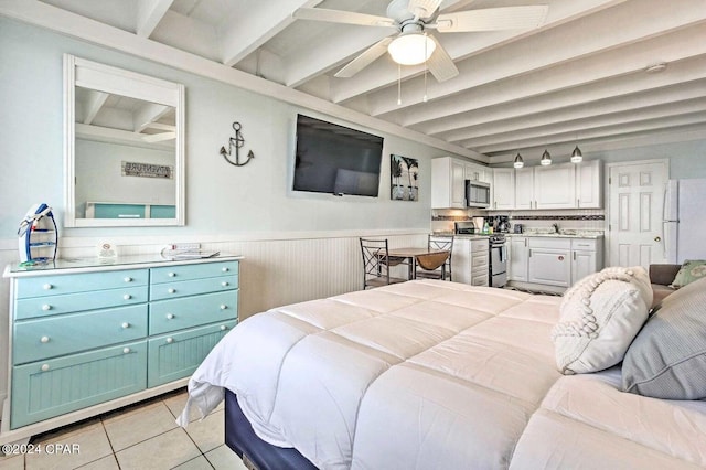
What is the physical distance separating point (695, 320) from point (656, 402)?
240mm

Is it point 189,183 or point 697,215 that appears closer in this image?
point 189,183

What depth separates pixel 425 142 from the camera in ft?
17.2

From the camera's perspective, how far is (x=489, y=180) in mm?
6297

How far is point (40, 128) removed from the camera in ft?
7.12

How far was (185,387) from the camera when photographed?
2.47 meters

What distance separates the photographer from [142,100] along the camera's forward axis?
254 centimetres

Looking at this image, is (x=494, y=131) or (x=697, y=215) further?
(x=494, y=131)

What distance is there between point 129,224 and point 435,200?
417cm

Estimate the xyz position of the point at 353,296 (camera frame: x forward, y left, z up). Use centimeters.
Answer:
(208, 0, -37)

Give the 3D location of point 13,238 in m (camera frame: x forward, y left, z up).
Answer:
(2.10, 2.06, -0.02)

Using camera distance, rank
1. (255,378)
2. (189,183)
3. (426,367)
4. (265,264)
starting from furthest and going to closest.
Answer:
(265,264)
(189,183)
(255,378)
(426,367)

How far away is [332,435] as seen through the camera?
1.05m

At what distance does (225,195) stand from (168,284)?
1.01m

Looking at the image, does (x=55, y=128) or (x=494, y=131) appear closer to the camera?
(x=55, y=128)

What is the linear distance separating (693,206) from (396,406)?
171 inches

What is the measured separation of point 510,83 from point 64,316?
13.7 ft

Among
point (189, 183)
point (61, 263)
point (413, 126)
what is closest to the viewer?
point (61, 263)

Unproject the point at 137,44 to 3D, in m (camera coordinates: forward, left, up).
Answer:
(2.48, 1.55, 1.37)

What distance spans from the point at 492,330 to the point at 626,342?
19.3 inches

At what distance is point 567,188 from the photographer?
225 inches

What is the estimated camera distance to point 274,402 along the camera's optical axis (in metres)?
1.28

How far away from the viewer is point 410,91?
12.5 feet
